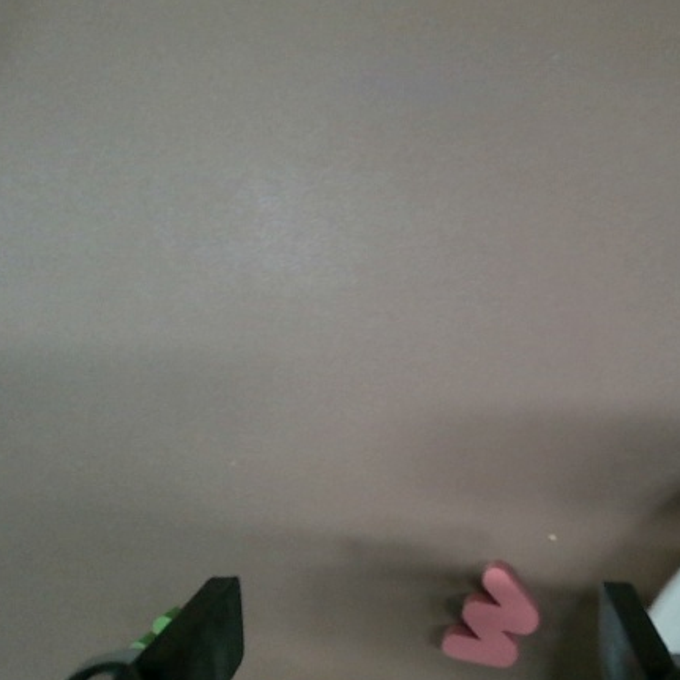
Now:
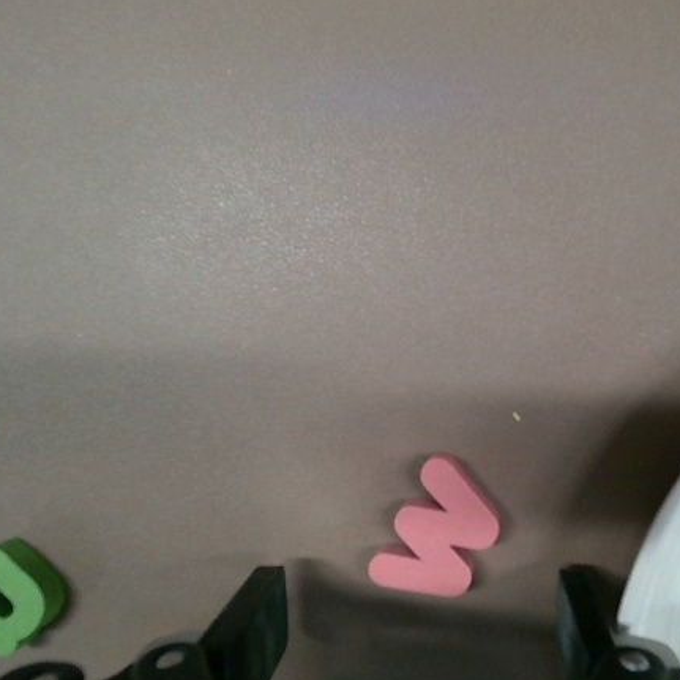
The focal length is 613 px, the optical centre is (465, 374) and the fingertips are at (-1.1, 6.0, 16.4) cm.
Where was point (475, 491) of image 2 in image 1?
[522, 592]
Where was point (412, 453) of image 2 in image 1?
[474, 560]
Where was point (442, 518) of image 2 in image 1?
[497, 611]
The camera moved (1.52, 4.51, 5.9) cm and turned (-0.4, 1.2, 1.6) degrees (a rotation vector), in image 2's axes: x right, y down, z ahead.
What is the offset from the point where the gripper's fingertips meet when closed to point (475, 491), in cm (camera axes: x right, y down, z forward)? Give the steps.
Same point in image 1: (522, 592)
Lens distortion: small
With the camera's turn undone = (522, 592) rotated by (0.4, -1.2, -1.6) degrees = (515, 585)
Parallax in y = 585 − 491 = 94 px
Pixels from centre = 585 − 374 = 211 px
Depth = (focal length × move down − pixels from centre × move ahead) ÷ parallax = (613 × 4.51 − 211 × 5.9) ÷ 94 = (2764.63 − 1244.9) ÷ 94 = 1519.73 ÷ 94 = 16.2 cm
Right of the camera = (x − centre x) × depth ÷ focal length = (475 − 465) × 16.2 ÷ 613 = 0.3 cm
Down from the camera = (y − centre y) × depth ÷ focal length = (491 − 374) × 16.2 ÷ 613 = 3.1 cm
From the fingertips = (right, down, depth) − fingertips = (0.3, 3.1, 16.2) − (-1.1, 6.0, 16.4) = (1.4, -2.9, -0.2) cm
Between the fingers? no
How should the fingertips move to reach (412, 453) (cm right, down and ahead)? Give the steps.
Same point in image 1: (474, 560)
Lens distortion: small
With the camera's turn undone = (474, 560) rotated by (0.4, -1.2, -1.6) degrees = (466, 555)
Parallax in y = 555 − 453 = 102 px
Pixels from centre = 555 − 374 = 181 px
Depth = (focal length × move down − pixels from centre × move ahead) ÷ parallax = (613 × 4.51 − 181 × 5.9) ÷ 102 = (2764.63 − 1067.9) ÷ 102 = 1696.73 ÷ 102 = 16.6 cm
Right of the camera = (x − centre x) × depth ÷ focal length = (412 − 465) × 16.6 ÷ 613 = -1.4 cm
Down from the camera = (y − centre y) × depth ÷ focal length = (453 − 374) × 16.6 ÷ 613 = 2.1 cm
From the fingertips = (right, down, depth) − fingertips = (-1.4, 2.1, 16.6) − (-1.1, 6.0, 16.4) = (-0.3, -3.9, 0.2) cm
Between the fingers? no
